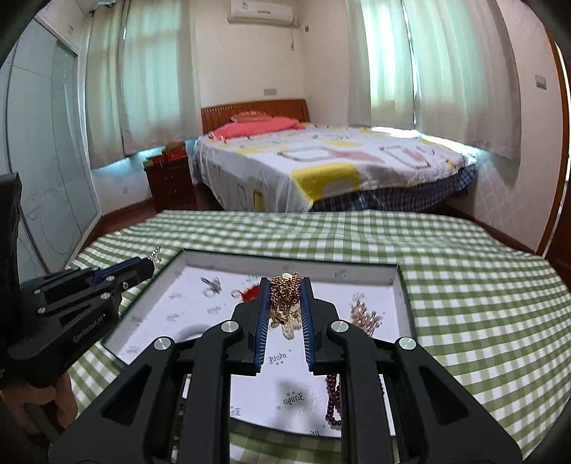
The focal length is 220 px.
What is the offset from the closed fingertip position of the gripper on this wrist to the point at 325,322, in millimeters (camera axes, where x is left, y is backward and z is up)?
(-15, 48, 0)

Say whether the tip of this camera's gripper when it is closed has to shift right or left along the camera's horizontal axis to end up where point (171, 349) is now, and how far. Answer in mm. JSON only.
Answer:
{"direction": "left", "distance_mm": 41}

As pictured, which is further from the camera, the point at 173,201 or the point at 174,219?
the point at 173,201

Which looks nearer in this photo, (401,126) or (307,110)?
(401,126)

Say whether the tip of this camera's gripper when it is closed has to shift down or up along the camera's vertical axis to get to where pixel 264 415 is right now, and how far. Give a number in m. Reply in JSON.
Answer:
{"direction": "down", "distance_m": 0.127}

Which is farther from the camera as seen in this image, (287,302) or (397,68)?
(397,68)

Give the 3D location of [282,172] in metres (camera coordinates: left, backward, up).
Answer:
(0.007, -0.577, 0.155)

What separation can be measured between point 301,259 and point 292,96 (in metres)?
2.885

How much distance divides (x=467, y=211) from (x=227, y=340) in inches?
72.01

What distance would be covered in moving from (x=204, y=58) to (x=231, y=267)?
2.672 meters

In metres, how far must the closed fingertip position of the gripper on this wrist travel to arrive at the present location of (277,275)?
0.181

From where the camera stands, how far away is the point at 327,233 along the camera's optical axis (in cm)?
40.1

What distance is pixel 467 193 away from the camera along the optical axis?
1189mm

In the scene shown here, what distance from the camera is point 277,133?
182.7 cm

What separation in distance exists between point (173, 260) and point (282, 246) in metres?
0.184

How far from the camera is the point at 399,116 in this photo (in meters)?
1.431

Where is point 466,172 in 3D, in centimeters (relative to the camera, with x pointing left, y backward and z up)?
(-113.6, -99.8, 36.1)

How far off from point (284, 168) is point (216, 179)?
0.919 m

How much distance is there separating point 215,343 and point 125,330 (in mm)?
246

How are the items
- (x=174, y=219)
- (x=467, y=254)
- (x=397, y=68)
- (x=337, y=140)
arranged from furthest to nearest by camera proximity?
(x=397, y=68) → (x=337, y=140) → (x=174, y=219) → (x=467, y=254)

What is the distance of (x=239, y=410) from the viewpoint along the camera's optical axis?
0.147m

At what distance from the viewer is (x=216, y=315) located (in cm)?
25.3

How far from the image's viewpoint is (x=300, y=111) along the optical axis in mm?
2605

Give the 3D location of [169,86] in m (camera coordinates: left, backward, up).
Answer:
(1.241, -1.737, 1.533)

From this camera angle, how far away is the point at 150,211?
6.525ft

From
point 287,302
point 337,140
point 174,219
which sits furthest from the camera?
point 337,140

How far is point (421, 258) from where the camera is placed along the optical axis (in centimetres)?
30.1
